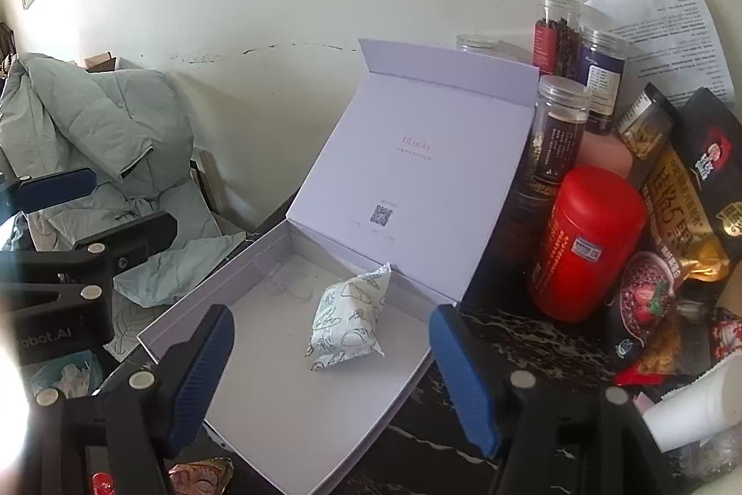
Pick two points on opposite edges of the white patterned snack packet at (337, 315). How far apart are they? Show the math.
Actual size ≈ 6.0 cm
Edge pixels: (315, 313), (377, 319)
Apparent size = √((377 - 315)² + (319 - 313)²) = 62 px
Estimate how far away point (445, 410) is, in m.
0.277
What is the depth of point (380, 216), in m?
0.365
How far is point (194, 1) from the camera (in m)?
0.628
